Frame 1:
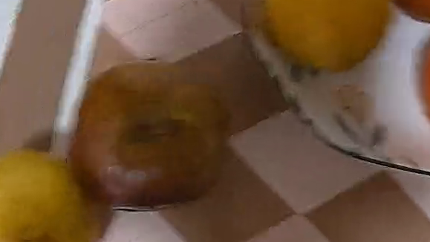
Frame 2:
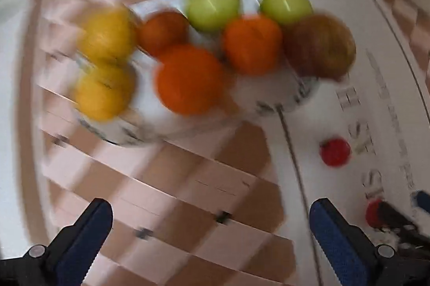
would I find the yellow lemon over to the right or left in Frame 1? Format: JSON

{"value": "right"}

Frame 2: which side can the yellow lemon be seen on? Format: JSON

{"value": "left"}

